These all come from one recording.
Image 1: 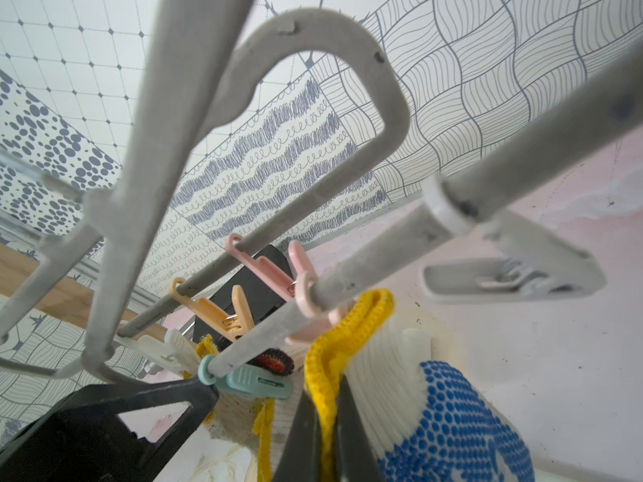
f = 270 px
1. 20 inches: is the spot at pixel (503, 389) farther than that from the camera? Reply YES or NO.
NO
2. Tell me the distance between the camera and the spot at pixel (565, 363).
9.7 inches
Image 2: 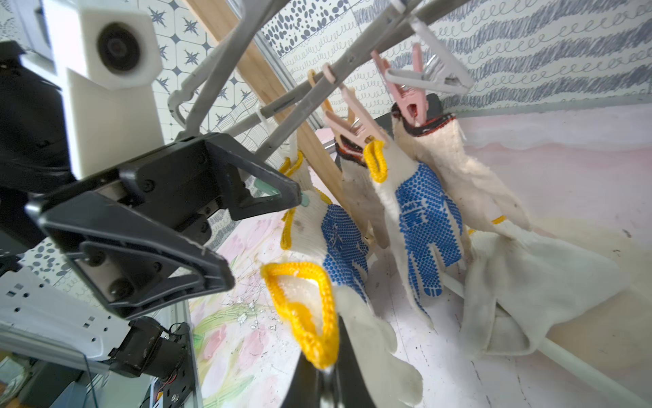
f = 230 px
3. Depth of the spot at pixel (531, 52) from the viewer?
14.0 inches
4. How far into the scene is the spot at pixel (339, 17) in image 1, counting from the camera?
2.7 inches
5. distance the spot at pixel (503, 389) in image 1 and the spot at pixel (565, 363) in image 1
2.2 inches
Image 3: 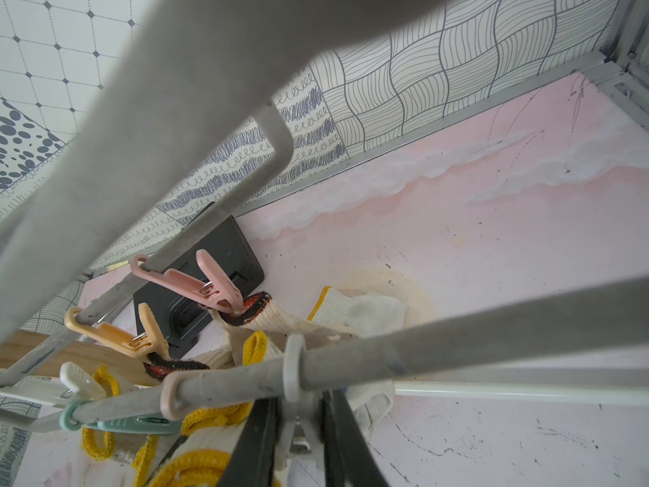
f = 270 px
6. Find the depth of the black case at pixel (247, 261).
16.7 inches
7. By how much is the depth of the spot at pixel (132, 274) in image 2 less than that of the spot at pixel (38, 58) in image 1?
11.6 inches
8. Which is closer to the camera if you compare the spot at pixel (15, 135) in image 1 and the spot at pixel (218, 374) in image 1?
The spot at pixel (218, 374) in image 1
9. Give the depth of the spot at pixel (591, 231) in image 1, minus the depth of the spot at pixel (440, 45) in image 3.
-3.9 inches
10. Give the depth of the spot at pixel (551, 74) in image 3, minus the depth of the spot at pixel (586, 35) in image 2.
5.1 inches
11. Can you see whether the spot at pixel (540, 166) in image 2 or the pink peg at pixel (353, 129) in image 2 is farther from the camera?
The spot at pixel (540, 166) in image 2
